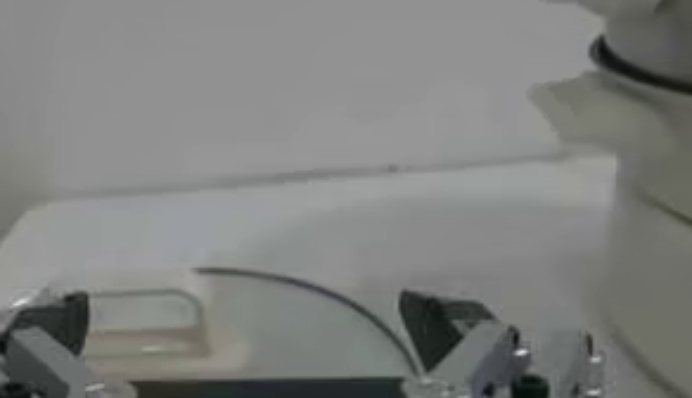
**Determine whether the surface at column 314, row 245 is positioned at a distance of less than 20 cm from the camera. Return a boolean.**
False

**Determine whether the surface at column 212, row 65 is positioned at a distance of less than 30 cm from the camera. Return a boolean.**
False

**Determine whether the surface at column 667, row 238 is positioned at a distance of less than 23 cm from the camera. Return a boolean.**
False

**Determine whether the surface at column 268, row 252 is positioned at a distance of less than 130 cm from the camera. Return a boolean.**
True

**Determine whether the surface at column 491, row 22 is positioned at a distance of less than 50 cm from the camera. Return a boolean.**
False

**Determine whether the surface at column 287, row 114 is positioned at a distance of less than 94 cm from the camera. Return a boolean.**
True

